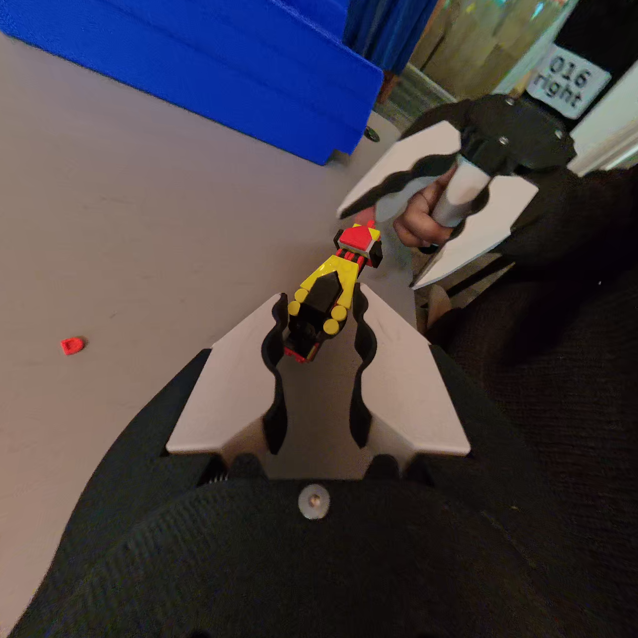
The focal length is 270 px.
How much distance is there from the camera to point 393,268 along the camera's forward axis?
0.955 ft

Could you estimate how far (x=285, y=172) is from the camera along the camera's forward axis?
0.899 ft

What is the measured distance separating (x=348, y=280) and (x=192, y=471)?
10.7 centimetres

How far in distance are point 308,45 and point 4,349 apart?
0.901ft

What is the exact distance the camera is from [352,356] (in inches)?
8.51

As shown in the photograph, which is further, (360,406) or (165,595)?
(360,406)

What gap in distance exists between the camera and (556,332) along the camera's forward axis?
0.222m

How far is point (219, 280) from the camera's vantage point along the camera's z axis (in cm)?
19.2

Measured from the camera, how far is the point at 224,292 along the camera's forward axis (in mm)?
190

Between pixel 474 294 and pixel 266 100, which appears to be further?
pixel 474 294

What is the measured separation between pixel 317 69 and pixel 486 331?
0.271 metres

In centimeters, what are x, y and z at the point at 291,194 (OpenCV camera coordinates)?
(-2.7, -12.3, 26.4)

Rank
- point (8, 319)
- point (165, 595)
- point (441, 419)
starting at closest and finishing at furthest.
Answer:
point (165, 595), point (441, 419), point (8, 319)

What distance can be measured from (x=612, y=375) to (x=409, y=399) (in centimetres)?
19.4

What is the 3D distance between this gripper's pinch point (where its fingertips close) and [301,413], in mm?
83

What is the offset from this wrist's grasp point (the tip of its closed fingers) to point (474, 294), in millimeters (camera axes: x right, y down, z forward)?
(412, -50, 558)

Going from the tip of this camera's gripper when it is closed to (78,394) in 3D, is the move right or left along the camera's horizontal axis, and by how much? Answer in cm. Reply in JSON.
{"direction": "left", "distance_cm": 11.9}

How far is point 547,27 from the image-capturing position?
276.3 centimetres

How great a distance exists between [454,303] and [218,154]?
2.214 ft

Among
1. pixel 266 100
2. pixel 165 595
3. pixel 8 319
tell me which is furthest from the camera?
pixel 266 100

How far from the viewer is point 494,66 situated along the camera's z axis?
3.026 m

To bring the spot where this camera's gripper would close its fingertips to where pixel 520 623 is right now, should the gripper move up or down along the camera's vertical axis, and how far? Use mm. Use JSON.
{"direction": "down", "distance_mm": 57}

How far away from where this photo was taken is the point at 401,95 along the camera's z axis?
2596 mm

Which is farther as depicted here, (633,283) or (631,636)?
(633,283)

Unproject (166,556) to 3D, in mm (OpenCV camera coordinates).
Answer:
(-25, 38, 43)

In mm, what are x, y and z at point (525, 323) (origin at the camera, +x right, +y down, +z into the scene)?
(191, 4, 248)
